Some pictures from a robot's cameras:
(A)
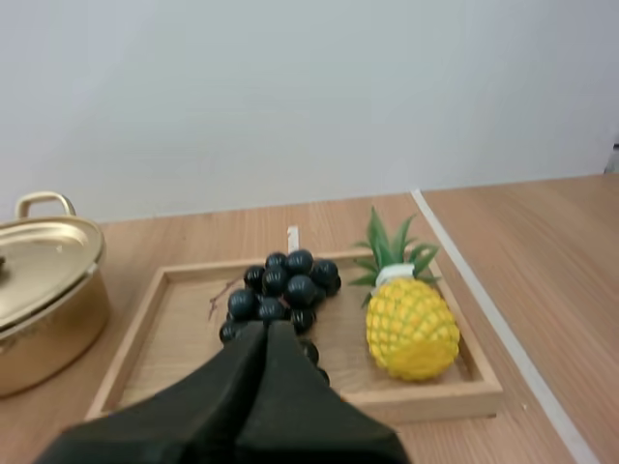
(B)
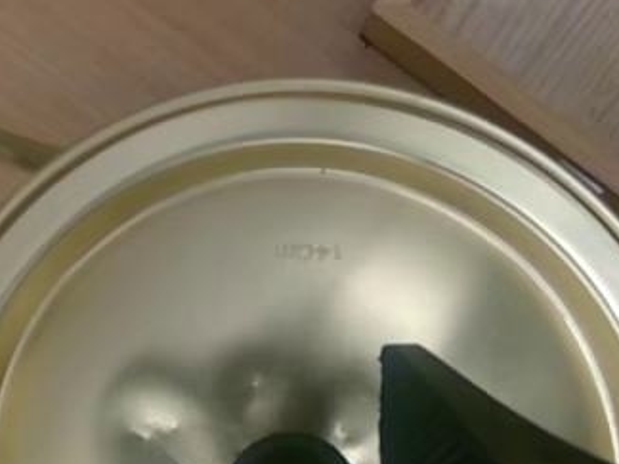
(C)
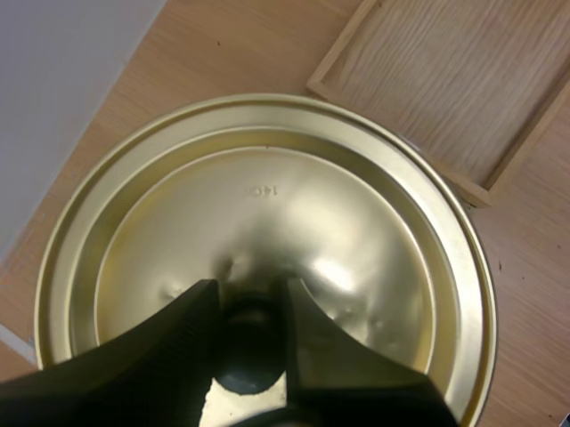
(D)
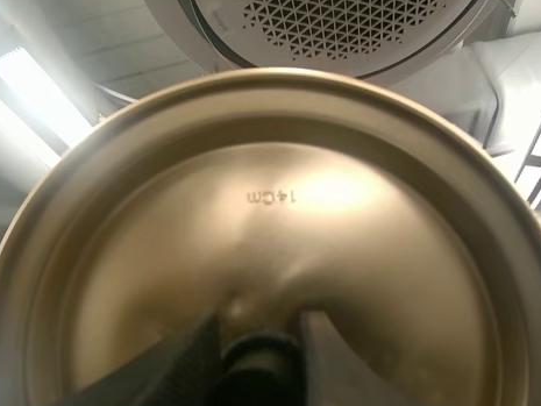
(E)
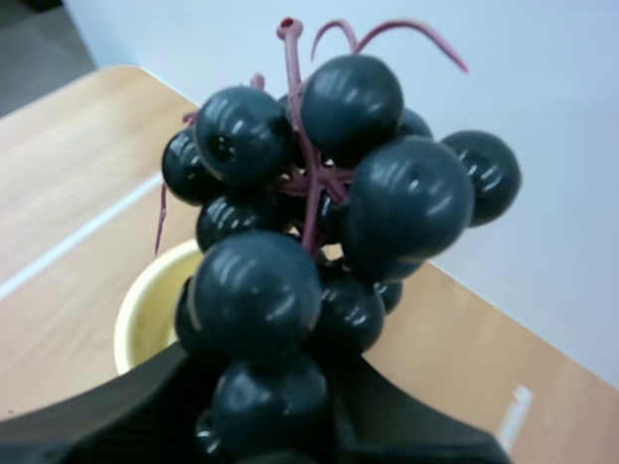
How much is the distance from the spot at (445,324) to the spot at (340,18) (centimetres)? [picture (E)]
29.5
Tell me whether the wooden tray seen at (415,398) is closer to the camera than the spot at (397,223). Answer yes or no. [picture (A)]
Yes.
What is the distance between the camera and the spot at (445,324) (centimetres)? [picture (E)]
38.5
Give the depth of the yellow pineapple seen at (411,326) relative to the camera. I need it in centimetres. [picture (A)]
22.7
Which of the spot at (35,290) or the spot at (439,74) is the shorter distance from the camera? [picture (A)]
spot at (35,290)
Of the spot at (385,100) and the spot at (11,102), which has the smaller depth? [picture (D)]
spot at (385,100)
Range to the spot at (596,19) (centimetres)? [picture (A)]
40.1
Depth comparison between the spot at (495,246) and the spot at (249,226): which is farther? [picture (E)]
spot at (495,246)
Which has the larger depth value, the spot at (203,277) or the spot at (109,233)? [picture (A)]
spot at (109,233)
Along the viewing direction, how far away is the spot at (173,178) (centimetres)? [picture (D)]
14.3
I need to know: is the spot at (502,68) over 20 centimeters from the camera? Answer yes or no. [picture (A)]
Yes.
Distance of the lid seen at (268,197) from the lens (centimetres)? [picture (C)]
13.7
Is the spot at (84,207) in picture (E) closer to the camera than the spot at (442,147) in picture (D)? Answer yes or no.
No.
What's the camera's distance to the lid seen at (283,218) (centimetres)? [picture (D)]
13.7
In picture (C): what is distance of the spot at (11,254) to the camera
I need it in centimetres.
30.4
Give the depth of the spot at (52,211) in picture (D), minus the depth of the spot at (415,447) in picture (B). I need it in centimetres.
3.1
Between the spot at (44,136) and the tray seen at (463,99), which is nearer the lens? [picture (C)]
tray seen at (463,99)
